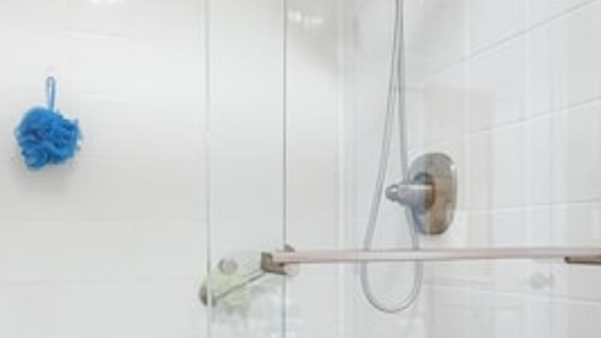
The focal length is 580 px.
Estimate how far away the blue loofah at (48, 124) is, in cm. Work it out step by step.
Edges: (49, 75), (49, 167)
Actual span: about 22.6 cm
Span in pixels = 167 - 75 = 92 px
Depth = focal length * actual span / span in pixels = 580 * 22.6 / 92 = 142.5 cm
